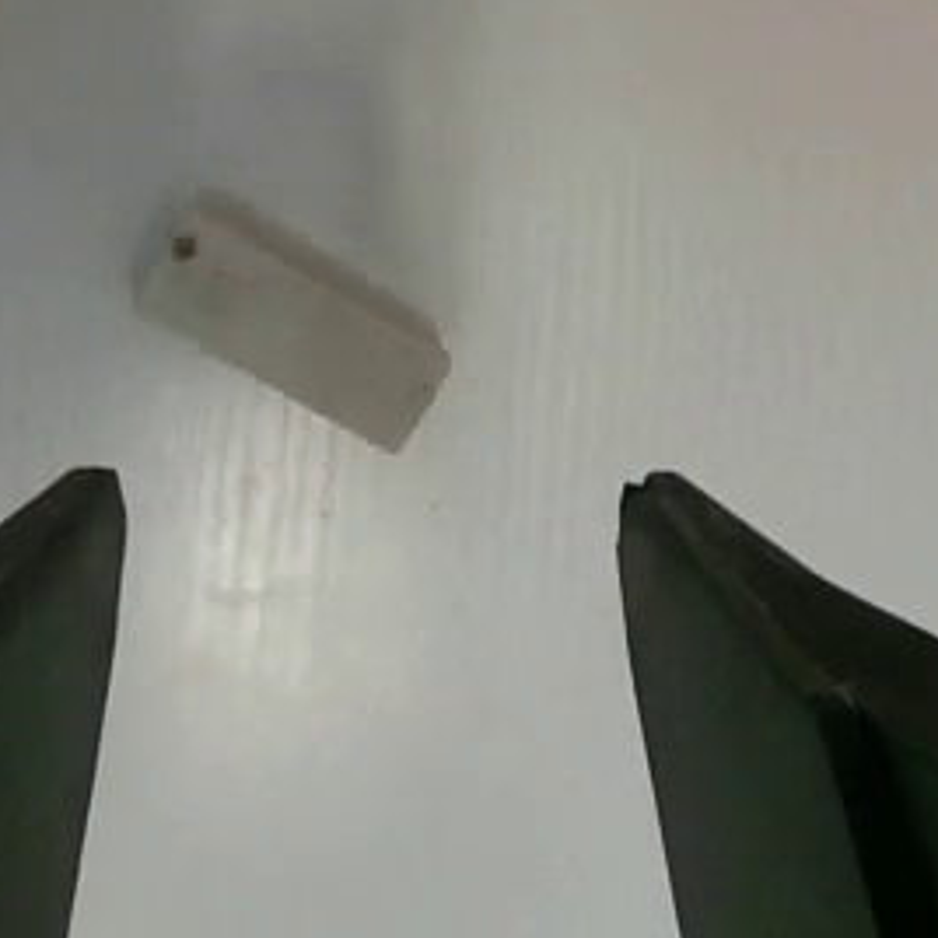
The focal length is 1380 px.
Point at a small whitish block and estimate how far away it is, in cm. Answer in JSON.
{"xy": [285, 313], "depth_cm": 23.9}
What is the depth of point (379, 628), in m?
0.26
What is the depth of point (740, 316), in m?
0.26
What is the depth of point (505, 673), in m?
0.27
